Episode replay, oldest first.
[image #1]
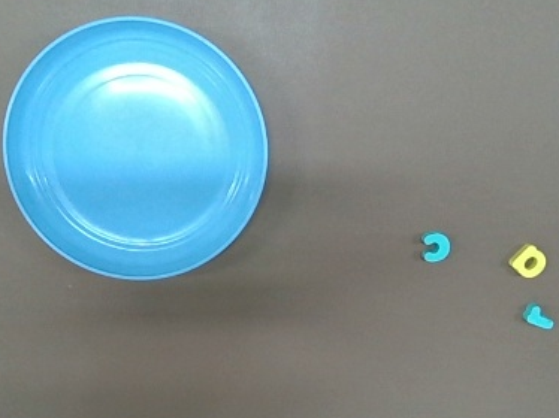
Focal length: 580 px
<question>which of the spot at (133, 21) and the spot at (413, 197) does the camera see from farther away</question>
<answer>spot at (413, 197)</answer>
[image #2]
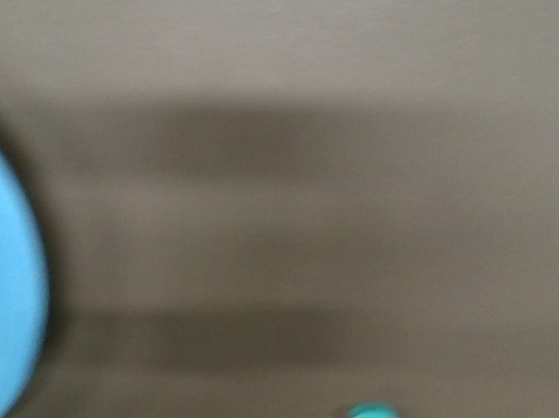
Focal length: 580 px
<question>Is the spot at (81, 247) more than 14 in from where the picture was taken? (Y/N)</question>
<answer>N</answer>
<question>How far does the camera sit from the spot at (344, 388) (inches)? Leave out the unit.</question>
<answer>10.6</answer>
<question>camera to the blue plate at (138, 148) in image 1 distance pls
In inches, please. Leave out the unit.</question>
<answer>17.7</answer>
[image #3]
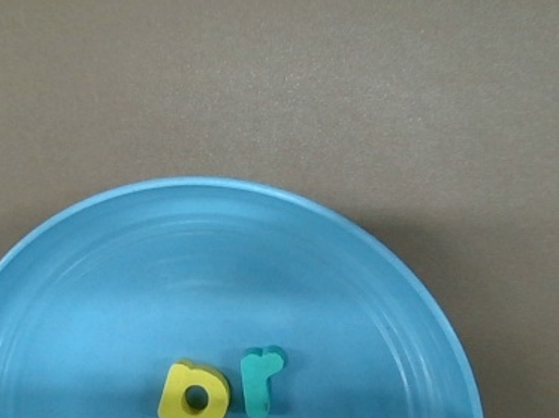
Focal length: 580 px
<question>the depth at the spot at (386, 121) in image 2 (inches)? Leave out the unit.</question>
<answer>9.5</answer>
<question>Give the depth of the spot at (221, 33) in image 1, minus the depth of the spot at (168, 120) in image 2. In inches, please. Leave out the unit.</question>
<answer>8.2</answer>
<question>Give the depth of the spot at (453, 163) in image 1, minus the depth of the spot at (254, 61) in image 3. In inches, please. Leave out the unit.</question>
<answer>10.4</answer>
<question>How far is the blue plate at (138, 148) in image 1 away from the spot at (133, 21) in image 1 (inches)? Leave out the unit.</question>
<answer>3.7</answer>
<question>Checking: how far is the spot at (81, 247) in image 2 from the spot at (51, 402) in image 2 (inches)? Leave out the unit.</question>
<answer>3.2</answer>
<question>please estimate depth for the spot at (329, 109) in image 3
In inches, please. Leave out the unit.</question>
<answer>8.6</answer>
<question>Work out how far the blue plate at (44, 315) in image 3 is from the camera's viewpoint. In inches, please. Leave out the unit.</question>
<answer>8.6</answer>
